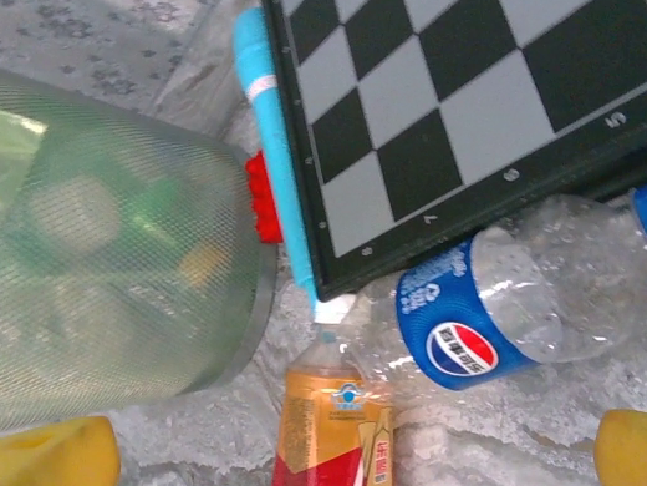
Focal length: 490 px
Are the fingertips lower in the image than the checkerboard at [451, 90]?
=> Yes.
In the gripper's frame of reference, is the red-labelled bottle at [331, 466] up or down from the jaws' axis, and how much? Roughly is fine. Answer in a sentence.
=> The up/down offset of the red-labelled bottle at [331, 466] from the tool axis, in the gripper's own frame, is 12 centimeters down.
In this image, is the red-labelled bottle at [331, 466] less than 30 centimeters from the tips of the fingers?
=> yes
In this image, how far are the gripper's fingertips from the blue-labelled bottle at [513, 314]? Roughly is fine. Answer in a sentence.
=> Measured from the fingertips, the blue-labelled bottle at [513, 314] is 9 centimeters away.
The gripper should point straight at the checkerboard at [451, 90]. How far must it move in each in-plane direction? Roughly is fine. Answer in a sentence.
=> The planar move that aligns the end effector with the checkerboard at [451, 90] is 4 centimeters to the right and 5 centimeters up.
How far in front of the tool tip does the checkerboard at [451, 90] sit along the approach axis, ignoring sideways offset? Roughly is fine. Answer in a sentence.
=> For the fingertips to be even with the checkerboard at [451, 90], the arm must advance 15 centimeters.
